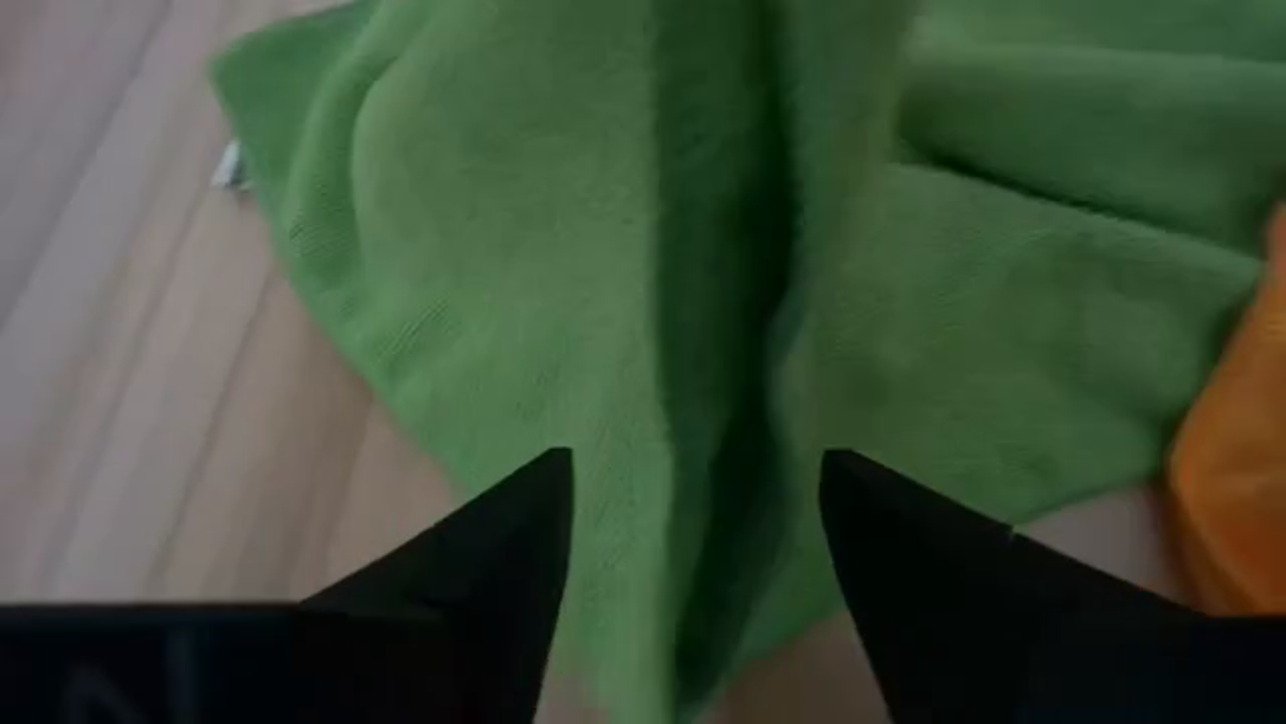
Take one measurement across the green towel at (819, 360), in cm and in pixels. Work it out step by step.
Physical span ~ 23.6 cm
Endpoints: (350, 360), (1212, 360)
Apparent span = 1212 - 350 = 862 px
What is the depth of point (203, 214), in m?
0.229
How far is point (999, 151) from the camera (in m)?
0.178
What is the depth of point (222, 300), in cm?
21.6
